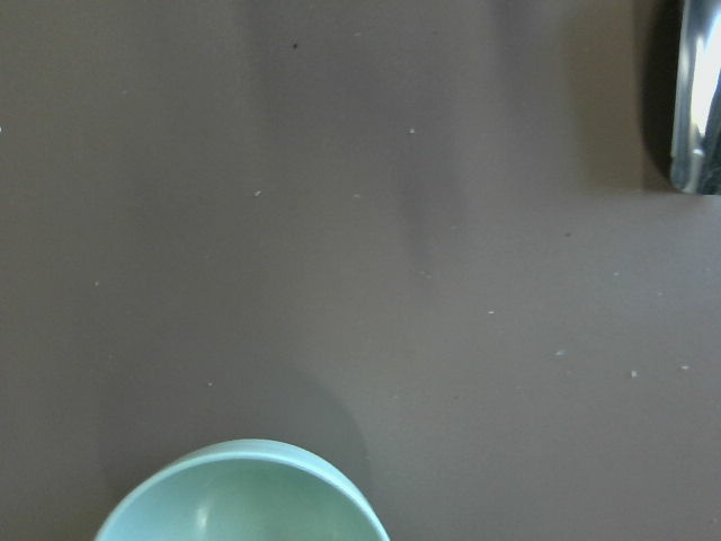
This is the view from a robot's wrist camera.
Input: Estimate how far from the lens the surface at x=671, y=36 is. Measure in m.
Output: 0.267 meters
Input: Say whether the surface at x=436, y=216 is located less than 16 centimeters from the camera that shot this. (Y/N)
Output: N
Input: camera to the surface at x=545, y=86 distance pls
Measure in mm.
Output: 265 millimeters
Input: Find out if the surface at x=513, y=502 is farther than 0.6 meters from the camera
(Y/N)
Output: N
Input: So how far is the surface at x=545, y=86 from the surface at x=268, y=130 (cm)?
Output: 14.2 centimeters
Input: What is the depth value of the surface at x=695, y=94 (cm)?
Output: 24.8 centimeters
